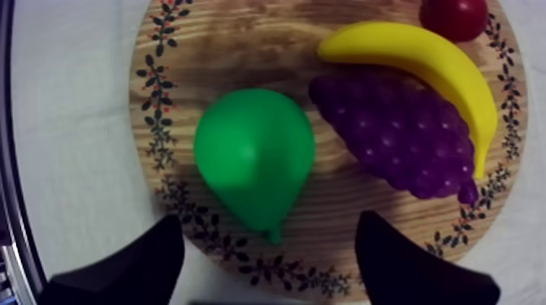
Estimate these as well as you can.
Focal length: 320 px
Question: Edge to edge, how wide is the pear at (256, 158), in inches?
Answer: Roughly 2.3 in

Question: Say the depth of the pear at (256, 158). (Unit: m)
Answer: Roughly 0.144 m

